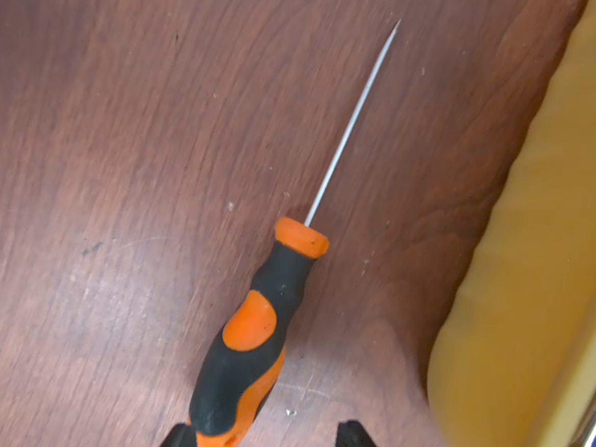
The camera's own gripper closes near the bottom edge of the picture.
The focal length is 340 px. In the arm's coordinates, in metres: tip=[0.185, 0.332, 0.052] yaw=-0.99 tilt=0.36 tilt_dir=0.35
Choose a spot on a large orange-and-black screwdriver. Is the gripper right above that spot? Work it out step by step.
Large orange-and-black screwdriver: pixel (242, 361)
Where the gripper would land: (265, 392)
Offset right in the picture ≈ -0.008 m
Offset up in the picture ≈ 0.011 m
Picture right, in the arm's axes = (cos(yaw), sin(yaw)) = (cos(-0.99), sin(-0.99)) = (0.549, -0.836)
Picture up, in the arm's axes = (-sin(yaw), cos(yaw)) = (0.836, 0.549)
Move = offset right · picture right + offset up · picture up = -0.008 · (0.549, -0.836) + 0.011 · (0.836, 0.549) = (0.005, 0.013) m
Goal = tip + move = (0.185, 0.332) + (0.005, 0.013) = (0.190, 0.345) m
Distance to move = √(0.005² + 0.013²) = 0.014 m
Lined up (within 0.02 m)? 0.014 < 0.02, so yes
